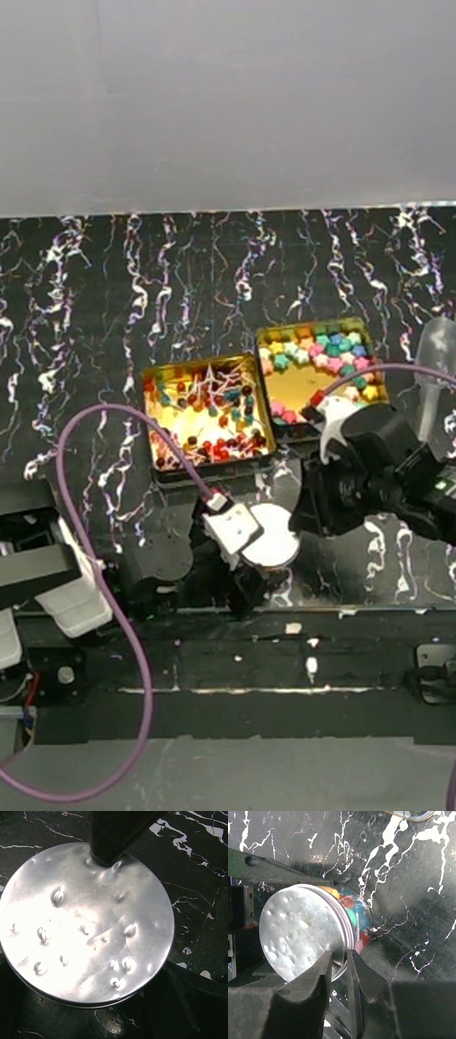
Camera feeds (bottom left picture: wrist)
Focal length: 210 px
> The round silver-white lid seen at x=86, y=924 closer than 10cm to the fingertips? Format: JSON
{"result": true}
